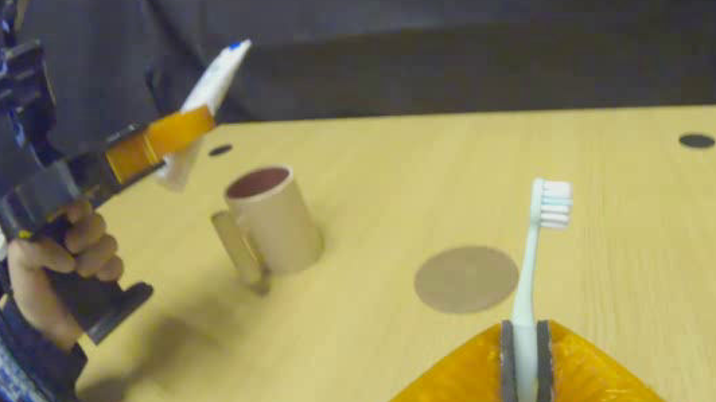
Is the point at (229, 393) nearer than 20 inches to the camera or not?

yes

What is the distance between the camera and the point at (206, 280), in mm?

The point at (206, 280) sits about 411 millimeters away.

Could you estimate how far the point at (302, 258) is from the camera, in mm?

The point at (302, 258) sits about 392 millimeters away.

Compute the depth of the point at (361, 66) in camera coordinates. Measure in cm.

Maybe 78.2 centimeters.

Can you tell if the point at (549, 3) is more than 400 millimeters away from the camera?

yes

